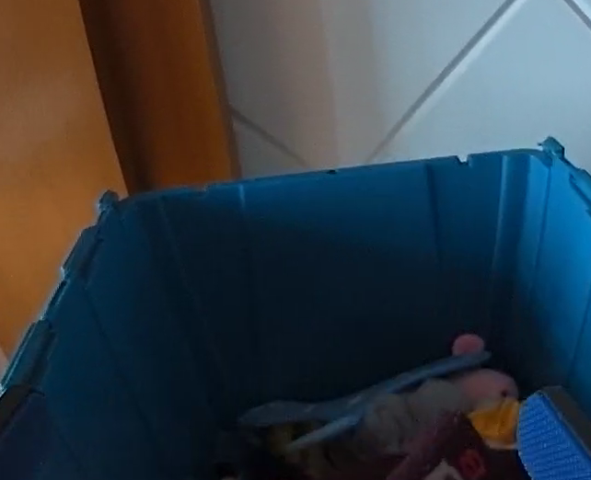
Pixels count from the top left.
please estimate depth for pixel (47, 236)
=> Roughly 698 mm
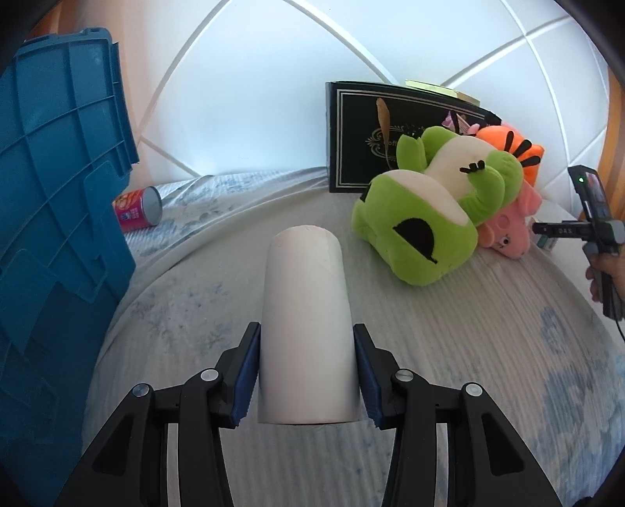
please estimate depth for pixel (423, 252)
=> Roughly 189 mm
